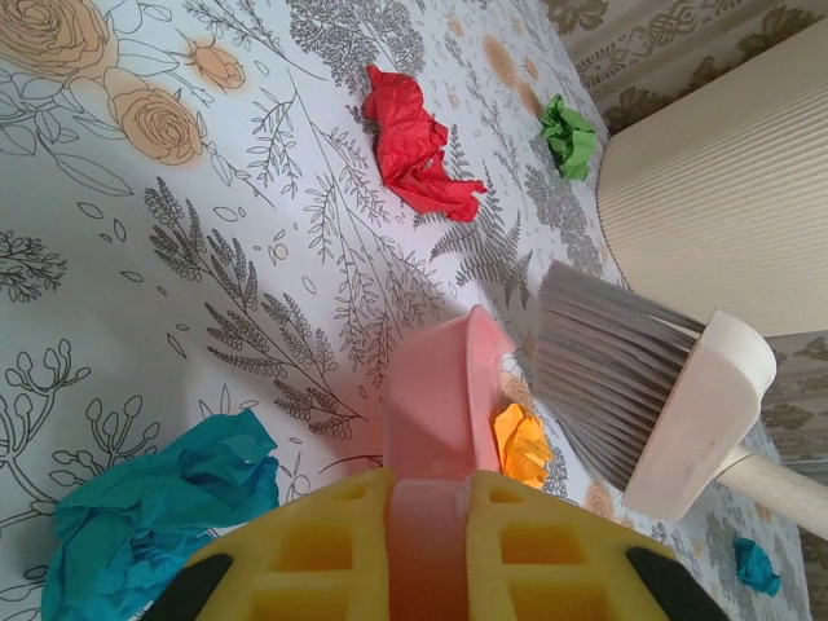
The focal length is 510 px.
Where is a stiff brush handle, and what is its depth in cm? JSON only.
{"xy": [774, 485], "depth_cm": 21.9}
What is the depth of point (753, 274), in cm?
39.8
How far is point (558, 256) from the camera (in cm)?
36.7
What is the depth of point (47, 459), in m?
0.123
